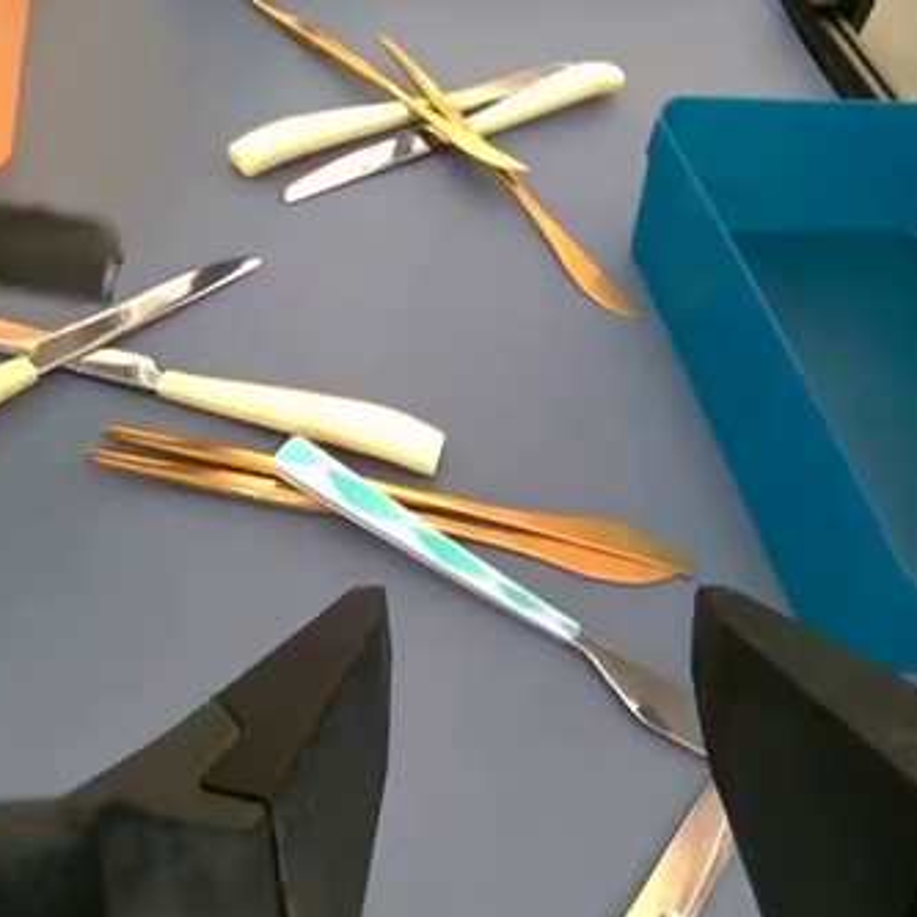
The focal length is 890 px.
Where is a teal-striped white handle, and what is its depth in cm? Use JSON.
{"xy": [307, 466], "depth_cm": 30.6}
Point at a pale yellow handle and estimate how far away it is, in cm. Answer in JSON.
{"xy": [356, 425], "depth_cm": 32.8}
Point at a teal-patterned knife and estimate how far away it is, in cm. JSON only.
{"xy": [662, 706], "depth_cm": 29.1}
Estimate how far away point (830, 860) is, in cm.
7.2
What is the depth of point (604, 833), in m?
0.27
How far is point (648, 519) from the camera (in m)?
0.34
